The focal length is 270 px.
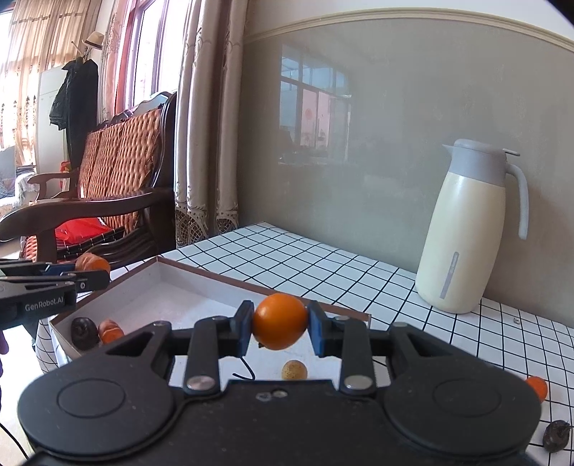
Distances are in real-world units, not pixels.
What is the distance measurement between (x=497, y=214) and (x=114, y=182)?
51.32 inches

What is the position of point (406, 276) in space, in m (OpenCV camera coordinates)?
(0.247, 0.063, 0.490)

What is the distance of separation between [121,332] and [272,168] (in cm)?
55.9

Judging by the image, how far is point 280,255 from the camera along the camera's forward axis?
0.552m

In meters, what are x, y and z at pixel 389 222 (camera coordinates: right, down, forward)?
(0.228, -0.047, 0.539)

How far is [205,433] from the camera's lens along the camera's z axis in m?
0.041

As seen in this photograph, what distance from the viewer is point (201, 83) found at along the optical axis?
1.956 feet

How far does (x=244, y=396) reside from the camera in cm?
5.3

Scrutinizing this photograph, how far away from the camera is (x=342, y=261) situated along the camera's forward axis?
53.9 cm

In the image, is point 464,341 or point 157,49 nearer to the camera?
point 464,341

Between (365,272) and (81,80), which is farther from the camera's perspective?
(81,80)

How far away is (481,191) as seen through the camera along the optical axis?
307 millimetres

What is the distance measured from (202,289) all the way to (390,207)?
40.4 cm

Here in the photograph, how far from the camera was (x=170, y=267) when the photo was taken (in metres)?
0.397

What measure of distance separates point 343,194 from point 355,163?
0.256 ft

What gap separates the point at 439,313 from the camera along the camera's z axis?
0.377 m

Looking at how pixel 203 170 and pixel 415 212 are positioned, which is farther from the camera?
pixel 203 170

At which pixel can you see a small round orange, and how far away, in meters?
(279,321), 0.124 meters
